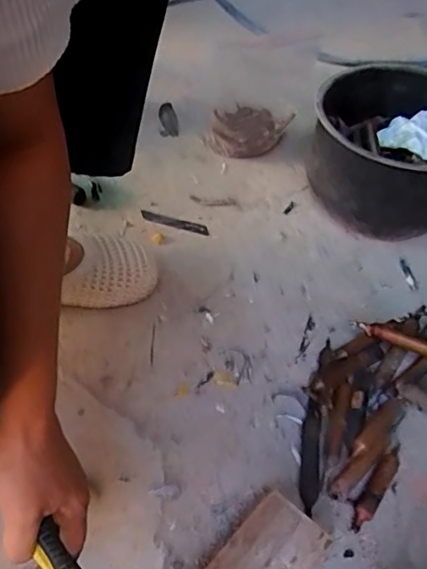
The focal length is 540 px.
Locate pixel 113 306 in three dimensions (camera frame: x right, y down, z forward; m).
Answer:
(-0.123, 0.027, 0.653)

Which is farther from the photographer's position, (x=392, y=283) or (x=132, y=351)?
(x=392, y=283)

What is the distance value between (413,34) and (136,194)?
69.1 centimetres

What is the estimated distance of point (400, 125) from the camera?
79.4 centimetres

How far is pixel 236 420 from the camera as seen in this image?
0.60m

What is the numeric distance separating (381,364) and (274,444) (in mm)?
168

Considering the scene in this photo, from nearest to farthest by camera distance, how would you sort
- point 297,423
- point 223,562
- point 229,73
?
1. point 223,562
2. point 297,423
3. point 229,73

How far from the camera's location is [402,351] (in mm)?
643

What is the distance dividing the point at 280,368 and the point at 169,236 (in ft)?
0.80

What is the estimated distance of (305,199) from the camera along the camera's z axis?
0.82 meters

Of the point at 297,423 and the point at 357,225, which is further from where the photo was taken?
the point at 357,225

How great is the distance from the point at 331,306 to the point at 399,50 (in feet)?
2.10

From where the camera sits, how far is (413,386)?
23.94 inches

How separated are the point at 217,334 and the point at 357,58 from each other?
26.38 inches

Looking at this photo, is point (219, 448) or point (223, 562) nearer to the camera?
point (223, 562)

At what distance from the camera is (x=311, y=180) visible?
0.80m

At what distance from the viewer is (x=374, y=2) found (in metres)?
1.21

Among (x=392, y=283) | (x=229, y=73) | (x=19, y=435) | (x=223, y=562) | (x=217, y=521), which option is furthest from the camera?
(x=229, y=73)

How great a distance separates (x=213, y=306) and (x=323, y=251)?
6.91 inches

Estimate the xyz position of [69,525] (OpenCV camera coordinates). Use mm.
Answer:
(-112, 186, 402)

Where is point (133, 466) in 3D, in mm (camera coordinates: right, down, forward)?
(-83, 189, 550)

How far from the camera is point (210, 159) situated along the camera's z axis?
33.69 inches

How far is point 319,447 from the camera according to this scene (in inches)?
22.94
